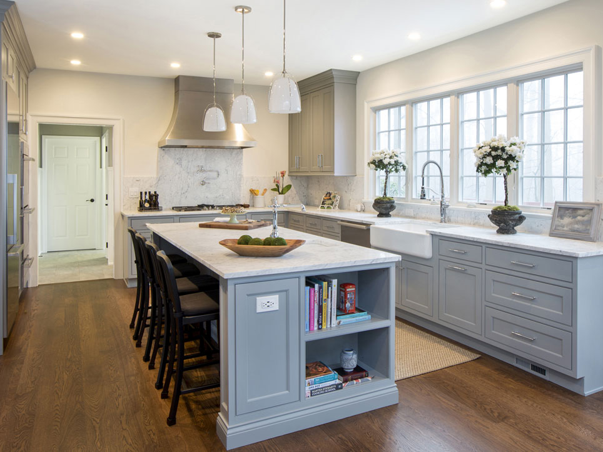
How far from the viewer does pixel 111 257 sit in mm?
7663

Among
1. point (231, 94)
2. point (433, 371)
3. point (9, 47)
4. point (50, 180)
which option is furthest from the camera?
point (50, 180)

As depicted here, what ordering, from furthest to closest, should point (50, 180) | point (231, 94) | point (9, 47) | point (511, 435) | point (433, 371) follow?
point (50, 180)
point (231, 94)
point (9, 47)
point (433, 371)
point (511, 435)

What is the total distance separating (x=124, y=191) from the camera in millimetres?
6552

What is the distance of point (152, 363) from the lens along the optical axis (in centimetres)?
353

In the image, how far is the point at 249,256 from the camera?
2.86 m

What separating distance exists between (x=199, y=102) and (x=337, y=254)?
14.0ft

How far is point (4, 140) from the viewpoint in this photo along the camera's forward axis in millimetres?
3822

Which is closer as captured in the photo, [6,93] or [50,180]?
[6,93]

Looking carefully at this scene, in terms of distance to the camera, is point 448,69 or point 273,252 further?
point 448,69

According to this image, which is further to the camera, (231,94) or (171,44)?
(231,94)

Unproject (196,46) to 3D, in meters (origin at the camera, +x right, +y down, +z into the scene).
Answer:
(-1.04, -1.79, 5.09)

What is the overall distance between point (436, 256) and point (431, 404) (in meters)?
1.41

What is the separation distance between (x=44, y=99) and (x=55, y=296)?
234 cm

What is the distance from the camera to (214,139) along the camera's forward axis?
646 centimetres

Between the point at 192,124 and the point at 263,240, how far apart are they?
3846 millimetres

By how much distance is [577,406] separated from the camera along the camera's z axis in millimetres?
2849

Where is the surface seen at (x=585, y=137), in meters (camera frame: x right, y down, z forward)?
(1.99, -0.62, 3.47)

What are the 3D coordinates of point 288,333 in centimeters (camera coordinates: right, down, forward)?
(-7, 55, 259)

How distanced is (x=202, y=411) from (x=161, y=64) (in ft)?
14.2

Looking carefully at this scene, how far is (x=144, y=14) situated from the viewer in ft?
13.5

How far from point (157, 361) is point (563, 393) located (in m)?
2.72

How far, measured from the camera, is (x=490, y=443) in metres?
2.46
